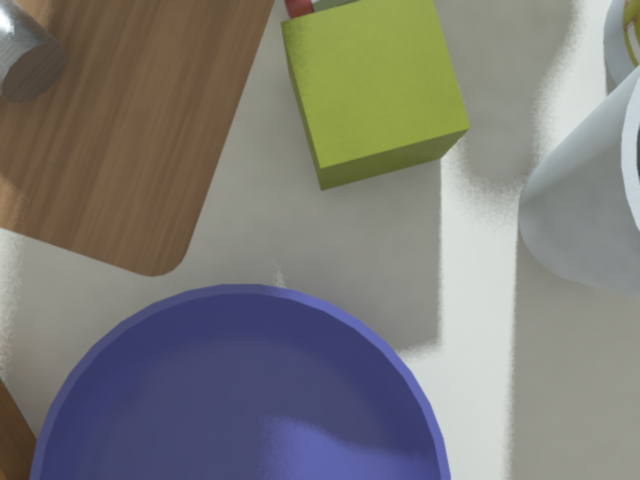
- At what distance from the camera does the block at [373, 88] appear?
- roughly 7.2in
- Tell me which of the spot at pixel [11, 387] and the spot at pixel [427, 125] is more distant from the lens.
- the spot at pixel [11, 387]
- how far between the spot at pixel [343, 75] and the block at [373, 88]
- roughly 0.4in
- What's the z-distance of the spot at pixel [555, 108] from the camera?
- roughly 9.0in
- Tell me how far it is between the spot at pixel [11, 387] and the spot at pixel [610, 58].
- roughly 9.6in
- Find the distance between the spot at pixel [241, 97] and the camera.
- roughly 9.0in
